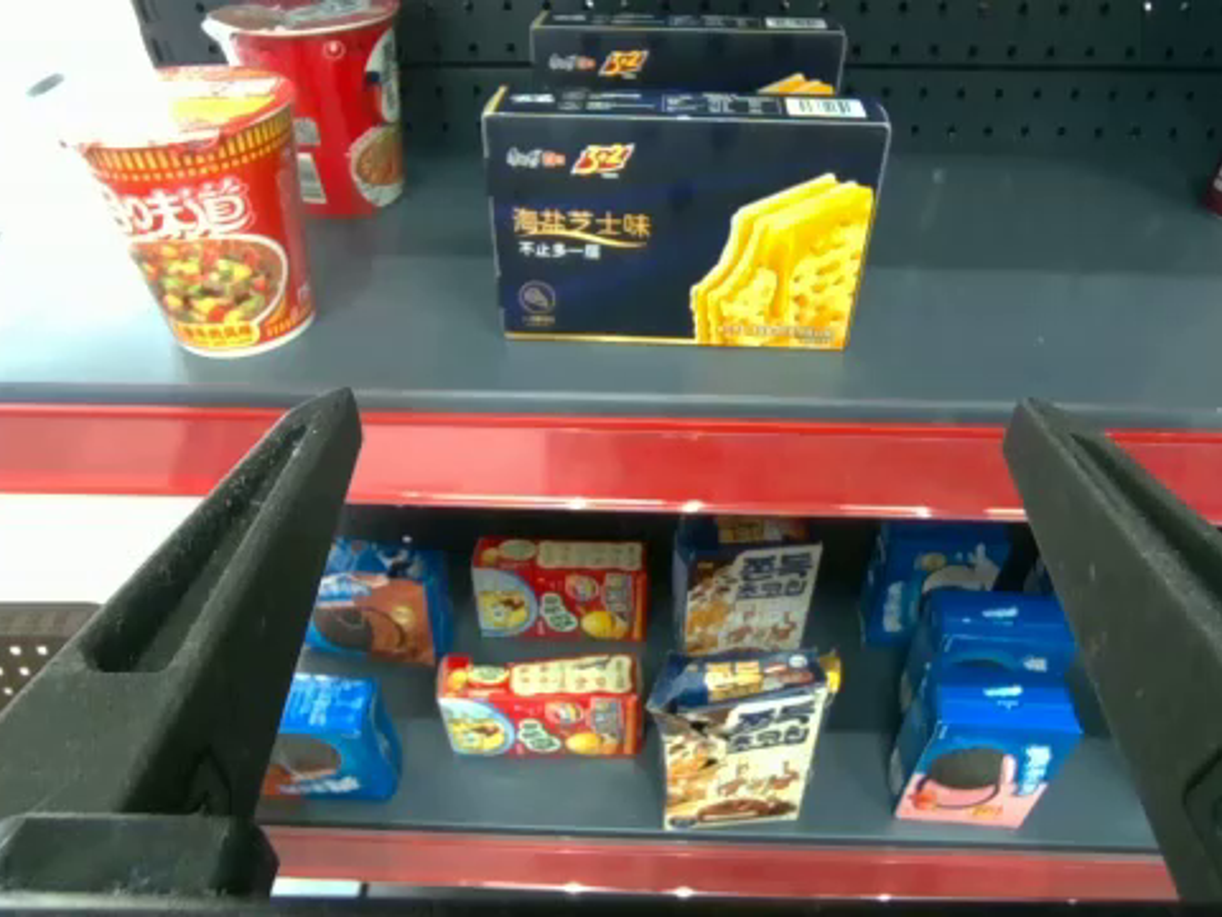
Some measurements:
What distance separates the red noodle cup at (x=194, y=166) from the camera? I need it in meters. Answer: 0.31 meters
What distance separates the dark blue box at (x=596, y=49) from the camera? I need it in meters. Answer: 0.43 meters
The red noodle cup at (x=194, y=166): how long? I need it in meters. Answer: 0.12 meters
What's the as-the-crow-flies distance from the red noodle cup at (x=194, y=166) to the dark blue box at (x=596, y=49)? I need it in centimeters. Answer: 21 centimeters
